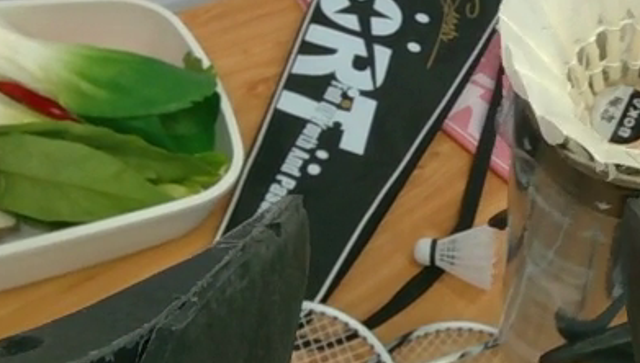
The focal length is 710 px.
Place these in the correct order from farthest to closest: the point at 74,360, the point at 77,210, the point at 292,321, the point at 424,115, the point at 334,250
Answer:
the point at 424,115 → the point at 334,250 → the point at 77,210 → the point at 292,321 → the point at 74,360

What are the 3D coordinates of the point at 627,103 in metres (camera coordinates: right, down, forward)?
(0.076, -0.019, 0.165)

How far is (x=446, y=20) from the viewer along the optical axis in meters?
0.91

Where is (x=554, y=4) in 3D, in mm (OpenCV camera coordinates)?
(51, -39, 147)

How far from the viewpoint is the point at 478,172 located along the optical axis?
0.78 m

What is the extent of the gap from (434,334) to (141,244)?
261mm

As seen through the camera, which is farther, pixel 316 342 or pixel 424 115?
pixel 424 115

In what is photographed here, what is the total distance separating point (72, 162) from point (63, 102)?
71 millimetres

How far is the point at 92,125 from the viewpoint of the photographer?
25.56 inches

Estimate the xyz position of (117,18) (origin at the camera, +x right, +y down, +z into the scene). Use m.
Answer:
(-0.195, -0.163, 0.744)

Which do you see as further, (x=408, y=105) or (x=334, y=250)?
(x=408, y=105)

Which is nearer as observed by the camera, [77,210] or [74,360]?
[74,360]

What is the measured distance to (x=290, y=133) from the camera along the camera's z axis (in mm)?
751

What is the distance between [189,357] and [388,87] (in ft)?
2.44

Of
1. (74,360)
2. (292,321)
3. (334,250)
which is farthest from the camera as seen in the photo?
(334,250)

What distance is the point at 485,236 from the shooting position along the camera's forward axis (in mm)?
666

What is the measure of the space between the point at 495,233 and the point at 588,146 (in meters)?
0.54

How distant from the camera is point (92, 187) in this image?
2.001 feet

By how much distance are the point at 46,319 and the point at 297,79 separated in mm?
346

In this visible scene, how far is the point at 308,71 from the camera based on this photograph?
0.81m

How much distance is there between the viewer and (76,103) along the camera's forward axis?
0.65m

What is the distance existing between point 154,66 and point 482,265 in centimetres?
34.9

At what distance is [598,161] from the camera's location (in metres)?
0.14
